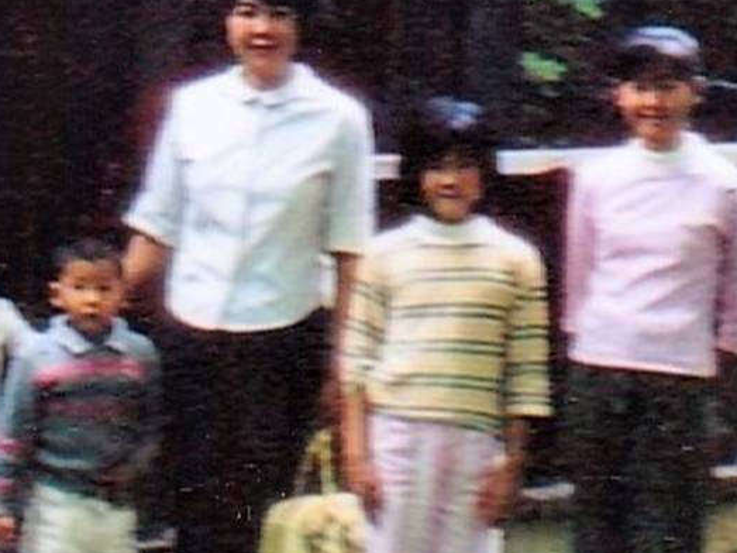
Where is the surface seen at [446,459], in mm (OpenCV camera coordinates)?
(164, 387, 5726)

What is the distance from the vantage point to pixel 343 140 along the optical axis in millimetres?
5778

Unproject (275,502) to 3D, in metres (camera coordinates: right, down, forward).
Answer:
(-0.20, 0.49, 5.85)

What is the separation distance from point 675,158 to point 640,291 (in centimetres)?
30

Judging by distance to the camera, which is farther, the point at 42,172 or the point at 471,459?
the point at 42,172

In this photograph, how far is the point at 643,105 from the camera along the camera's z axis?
5800 millimetres

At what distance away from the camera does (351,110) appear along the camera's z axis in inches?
228

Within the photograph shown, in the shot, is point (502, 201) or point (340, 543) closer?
point (340, 543)

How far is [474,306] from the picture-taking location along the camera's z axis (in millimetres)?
5703

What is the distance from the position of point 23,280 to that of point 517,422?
2431mm

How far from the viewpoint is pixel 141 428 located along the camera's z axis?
5.86m

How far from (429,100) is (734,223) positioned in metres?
0.71

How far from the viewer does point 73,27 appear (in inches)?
295

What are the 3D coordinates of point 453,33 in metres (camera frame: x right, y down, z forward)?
(0.21, -0.61, 6.80)

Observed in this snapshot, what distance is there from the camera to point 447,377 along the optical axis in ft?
18.7

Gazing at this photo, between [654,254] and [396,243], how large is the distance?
0.56 metres

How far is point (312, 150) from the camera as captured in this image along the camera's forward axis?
5.76 metres

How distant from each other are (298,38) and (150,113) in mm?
581

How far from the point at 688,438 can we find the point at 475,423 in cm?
47

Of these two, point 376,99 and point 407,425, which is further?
point 376,99

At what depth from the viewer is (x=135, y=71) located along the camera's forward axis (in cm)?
675
